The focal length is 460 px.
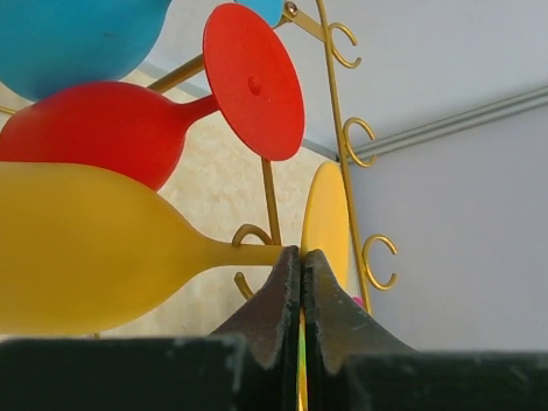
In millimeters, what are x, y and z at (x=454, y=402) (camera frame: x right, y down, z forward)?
(12, 14, 31)

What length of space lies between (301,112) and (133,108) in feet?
0.290

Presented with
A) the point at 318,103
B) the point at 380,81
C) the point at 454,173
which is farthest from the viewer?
the point at 454,173

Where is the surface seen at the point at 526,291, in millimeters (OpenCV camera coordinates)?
(493, 167, 856)

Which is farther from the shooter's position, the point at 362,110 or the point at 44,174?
the point at 362,110

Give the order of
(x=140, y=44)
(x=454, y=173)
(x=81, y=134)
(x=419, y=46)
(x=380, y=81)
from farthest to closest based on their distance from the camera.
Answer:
1. (x=454, y=173)
2. (x=380, y=81)
3. (x=419, y=46)
4. (x=140, y=44)
5. (x=81, y=134)

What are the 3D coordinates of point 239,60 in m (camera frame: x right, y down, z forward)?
(-0.015, -0.065, 0.204)

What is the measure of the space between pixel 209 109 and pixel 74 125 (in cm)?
7.1

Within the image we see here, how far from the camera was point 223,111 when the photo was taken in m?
0.188

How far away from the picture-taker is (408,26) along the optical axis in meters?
0.652

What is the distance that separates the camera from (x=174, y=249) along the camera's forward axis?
0.600 ft

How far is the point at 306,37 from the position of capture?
0.655 metres

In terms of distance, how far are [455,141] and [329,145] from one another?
0.919 feet

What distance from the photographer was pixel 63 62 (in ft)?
0.868

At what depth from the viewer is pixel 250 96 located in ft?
0.676

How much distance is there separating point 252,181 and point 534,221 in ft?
1.849

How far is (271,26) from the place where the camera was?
240mm

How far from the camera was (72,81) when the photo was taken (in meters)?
0.273

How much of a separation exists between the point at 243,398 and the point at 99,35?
262 mm

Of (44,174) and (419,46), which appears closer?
(44,174)

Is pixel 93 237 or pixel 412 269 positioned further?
pixel 412 269

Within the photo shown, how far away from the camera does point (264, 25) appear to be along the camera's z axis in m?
0.223

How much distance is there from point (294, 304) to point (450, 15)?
662 mm
